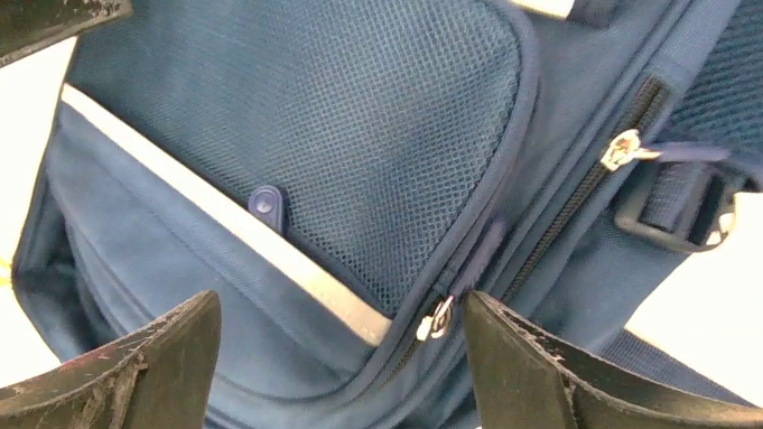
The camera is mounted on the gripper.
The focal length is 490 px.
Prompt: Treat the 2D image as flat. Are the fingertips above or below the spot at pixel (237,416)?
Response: above

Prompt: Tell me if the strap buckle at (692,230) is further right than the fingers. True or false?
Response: true

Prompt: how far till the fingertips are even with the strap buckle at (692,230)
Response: roughly 2.6 cm

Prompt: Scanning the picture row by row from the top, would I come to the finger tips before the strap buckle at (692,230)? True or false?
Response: false

